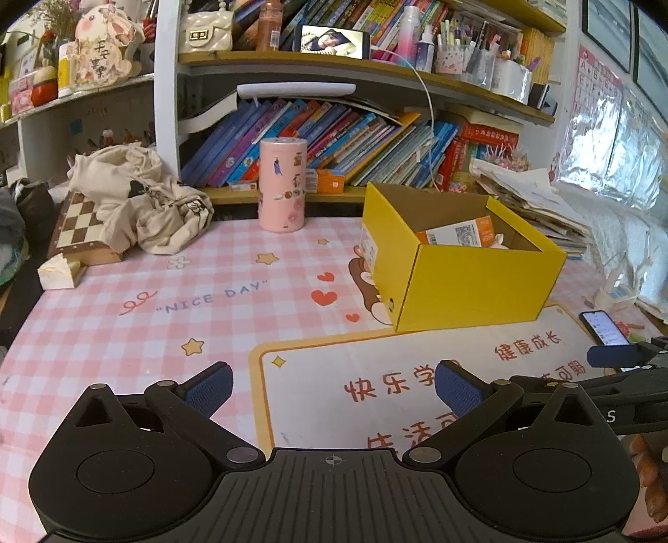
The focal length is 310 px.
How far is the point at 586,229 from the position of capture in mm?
538

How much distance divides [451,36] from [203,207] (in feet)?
2.10

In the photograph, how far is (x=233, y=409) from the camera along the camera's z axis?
0.850ft

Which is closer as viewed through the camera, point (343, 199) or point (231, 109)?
point (231, 109)

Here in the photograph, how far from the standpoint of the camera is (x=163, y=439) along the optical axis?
2.33 inches

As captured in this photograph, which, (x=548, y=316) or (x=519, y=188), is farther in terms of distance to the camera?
(x=519, y=188)

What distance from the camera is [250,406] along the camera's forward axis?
0.868 ft

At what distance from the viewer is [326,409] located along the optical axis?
0.27 metres

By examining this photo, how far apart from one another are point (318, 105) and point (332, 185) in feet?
0.60

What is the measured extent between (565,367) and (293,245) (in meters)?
0.46

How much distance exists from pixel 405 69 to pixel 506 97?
274 millimetres

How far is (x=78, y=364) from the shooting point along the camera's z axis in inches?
10.24

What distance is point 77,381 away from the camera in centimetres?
24.2

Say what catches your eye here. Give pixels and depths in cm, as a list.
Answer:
- chessboard (82,221): 39.8 cm
- orange-and-white carton (459,231): 41.0 cm
- pink cylinder (282,189): 50.7 cm
- yellow cardboard box (472,283): 33.9 cm

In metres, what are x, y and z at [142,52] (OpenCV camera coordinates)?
(-0.392, -0.479, 0.404)

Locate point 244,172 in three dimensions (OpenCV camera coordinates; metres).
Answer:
(-0.195, -0.250, 0.620)

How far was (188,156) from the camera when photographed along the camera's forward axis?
1.887 ft

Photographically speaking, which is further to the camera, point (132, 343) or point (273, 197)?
point (273, 197)
